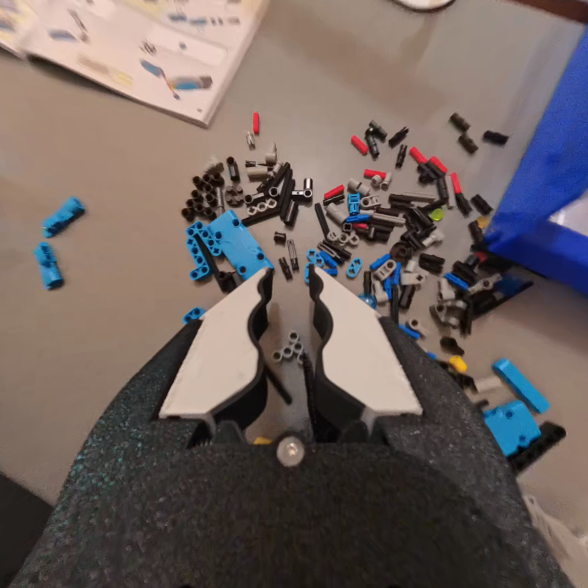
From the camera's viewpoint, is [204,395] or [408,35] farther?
[408,35]

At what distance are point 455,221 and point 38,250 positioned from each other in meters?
0.317

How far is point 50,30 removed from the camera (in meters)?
0.204

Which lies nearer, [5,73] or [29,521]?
[29,521]

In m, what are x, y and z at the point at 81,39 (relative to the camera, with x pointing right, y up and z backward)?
(-0.176, 0.210, -0.204)

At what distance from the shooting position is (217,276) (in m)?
0.183

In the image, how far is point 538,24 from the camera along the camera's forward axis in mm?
194

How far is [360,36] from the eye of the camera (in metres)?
0.203

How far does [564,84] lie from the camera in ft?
0.573

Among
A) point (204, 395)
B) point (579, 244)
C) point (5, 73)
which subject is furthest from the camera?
point (5, 73)

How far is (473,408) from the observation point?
6.4 cm

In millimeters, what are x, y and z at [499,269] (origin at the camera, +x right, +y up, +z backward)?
(143, 17, -172)

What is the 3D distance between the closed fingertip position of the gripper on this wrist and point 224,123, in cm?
14.5

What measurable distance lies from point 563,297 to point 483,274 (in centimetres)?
5.3

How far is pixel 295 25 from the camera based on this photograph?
0.207 meters

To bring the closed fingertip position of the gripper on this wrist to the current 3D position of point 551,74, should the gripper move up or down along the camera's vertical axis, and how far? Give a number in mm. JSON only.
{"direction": "up", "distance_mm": 153}

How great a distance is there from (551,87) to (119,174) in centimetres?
34.4

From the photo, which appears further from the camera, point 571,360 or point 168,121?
point 168,121

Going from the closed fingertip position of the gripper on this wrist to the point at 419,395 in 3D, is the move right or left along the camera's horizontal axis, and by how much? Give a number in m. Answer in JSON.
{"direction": "right", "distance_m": 0.035}

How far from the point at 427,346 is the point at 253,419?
144 mm

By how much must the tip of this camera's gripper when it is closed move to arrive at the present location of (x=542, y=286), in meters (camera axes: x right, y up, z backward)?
(0.175, -0.010, -0.020)

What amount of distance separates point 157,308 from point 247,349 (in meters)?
0.139

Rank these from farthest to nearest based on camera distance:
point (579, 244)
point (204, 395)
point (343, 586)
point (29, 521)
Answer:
1. point (29, 521)
2. point (579, 244)
3. point (204, 395)
4. point (343, 586)

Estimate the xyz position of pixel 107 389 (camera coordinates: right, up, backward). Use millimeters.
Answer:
(-138, -71, -183)

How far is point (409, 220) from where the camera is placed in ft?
0.588

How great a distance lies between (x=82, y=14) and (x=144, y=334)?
270mm

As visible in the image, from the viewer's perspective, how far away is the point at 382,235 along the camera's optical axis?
178 mm
